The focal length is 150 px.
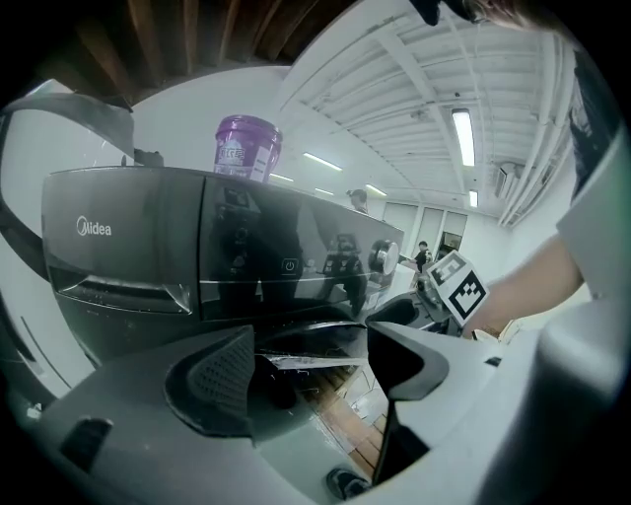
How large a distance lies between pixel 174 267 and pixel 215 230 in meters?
0.049

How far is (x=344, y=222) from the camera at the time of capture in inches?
7.27

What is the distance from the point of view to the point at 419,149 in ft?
6.714

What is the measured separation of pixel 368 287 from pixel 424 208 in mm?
5898

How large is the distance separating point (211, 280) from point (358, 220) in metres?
0.190

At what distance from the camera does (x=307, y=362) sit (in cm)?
15.5

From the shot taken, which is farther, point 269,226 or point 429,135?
point 429,135

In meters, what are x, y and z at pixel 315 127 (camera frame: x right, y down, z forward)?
(0.100, -2.378, 2.315)

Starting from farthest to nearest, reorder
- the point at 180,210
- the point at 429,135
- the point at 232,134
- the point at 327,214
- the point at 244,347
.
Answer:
the point at 429,135 → the point at 232,134 → the point at 327,214 → the point at 180,210 → the point at 244,347

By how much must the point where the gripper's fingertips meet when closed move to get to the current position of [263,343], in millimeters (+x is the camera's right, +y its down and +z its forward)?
(-54, 35, 19)

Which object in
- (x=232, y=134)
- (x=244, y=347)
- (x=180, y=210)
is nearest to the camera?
(x=244, y=347)

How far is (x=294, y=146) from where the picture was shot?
3.232 meters

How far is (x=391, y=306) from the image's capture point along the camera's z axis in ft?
0.827

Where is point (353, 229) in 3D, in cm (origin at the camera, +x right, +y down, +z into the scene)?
(5.8, -3.3, 19.8)

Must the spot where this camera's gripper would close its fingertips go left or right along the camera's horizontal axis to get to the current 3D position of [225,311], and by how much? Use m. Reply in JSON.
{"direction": "left", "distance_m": 0.094}

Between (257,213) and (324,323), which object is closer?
(257,213)

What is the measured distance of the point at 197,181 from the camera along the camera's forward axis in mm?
93

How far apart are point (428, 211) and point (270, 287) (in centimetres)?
605.1

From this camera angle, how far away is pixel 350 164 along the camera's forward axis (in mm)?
3613

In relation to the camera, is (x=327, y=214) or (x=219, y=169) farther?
(x=219, y=169)

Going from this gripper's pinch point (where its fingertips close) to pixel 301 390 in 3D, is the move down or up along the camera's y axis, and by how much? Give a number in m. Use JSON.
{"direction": "down", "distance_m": 0.150}

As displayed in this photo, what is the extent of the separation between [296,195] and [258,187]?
0.122 ft

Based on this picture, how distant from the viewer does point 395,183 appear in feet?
13.162

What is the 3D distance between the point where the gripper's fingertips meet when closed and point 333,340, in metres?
0.107

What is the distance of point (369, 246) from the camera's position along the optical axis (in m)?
0.231

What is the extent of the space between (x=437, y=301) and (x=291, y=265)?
0.225 metres

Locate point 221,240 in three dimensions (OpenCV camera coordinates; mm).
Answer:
(-76, -11, 115)
